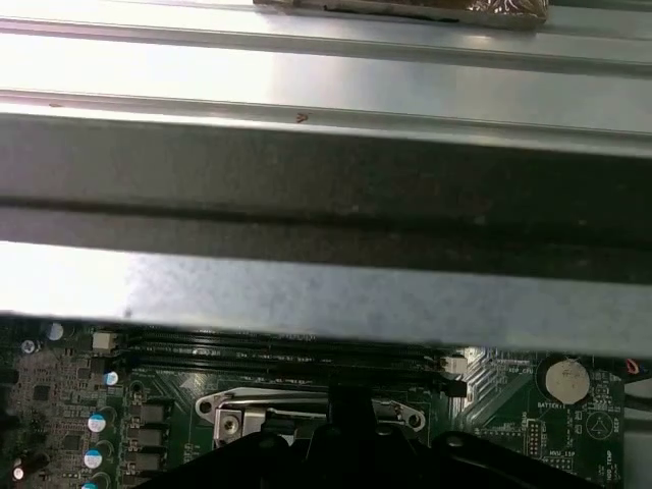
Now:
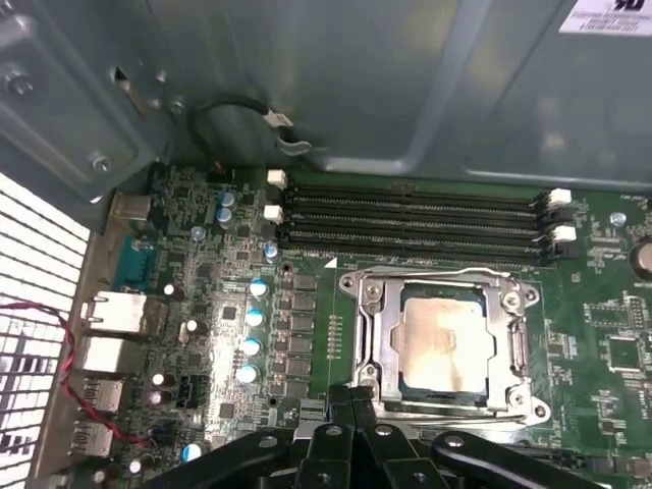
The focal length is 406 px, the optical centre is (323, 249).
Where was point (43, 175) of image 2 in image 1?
out of view
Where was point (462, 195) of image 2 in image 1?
hidden
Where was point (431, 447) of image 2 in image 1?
on the gripper
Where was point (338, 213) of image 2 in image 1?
hidden
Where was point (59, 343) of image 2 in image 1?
out of view
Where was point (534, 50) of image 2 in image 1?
hidden
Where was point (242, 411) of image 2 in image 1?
out of view
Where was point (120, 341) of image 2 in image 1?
out of view
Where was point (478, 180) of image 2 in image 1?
hidden
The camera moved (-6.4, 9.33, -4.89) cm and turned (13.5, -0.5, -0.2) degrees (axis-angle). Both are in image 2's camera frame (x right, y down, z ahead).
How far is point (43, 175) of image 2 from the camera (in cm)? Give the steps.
Match in image 1: out of view, so can't triangulate
Depth by eye ≈ 14.5 cm
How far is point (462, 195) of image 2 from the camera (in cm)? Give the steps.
Match in image 1: hidden, so can't triangulate
Depth by eye ≈ 22.1 cm
